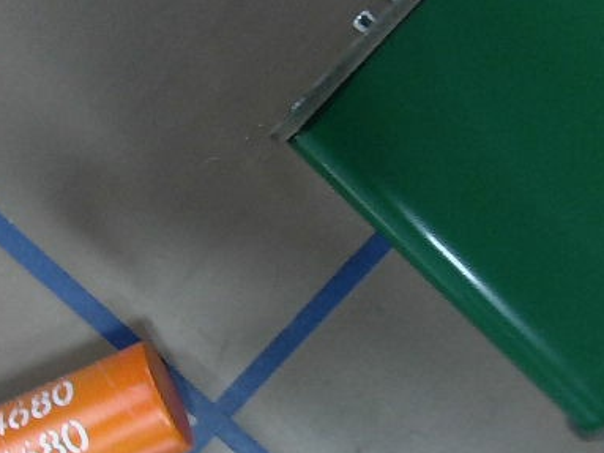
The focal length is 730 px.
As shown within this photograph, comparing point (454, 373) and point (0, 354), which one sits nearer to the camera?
point (0, 354)

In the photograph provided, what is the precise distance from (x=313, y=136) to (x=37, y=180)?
12.3 cm

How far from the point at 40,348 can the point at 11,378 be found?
1.7 cm

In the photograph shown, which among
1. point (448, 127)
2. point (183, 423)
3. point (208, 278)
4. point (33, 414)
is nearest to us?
point (448, 127)

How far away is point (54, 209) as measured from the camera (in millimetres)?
290

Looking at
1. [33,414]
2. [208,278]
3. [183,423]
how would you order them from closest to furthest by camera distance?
1. [33,414]
2. [183,423]
3. [208,278]

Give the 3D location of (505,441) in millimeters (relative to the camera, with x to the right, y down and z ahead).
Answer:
(92, 97, 329)

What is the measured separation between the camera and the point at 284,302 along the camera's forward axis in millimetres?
307

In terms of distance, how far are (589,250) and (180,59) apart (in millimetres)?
168

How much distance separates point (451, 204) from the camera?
0.787 ft

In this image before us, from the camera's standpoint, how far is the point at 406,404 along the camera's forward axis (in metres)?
0.320

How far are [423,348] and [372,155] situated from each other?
0.384 feet

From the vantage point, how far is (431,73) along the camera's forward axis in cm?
23.4

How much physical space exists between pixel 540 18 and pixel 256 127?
4.49 inches

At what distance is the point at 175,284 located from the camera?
0.985 ft

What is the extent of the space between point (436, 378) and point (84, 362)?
5.98 inches

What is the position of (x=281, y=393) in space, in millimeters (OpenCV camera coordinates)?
(-9, 72, 311)

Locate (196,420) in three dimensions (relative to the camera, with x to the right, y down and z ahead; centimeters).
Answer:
(-4.5, 8.3, 30.7)

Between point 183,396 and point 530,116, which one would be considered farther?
point 183,396

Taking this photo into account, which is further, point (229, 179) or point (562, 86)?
point (229, 179)

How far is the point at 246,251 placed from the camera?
30.3 cm

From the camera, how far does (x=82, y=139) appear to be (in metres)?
0.289

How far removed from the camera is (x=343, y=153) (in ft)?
0.765
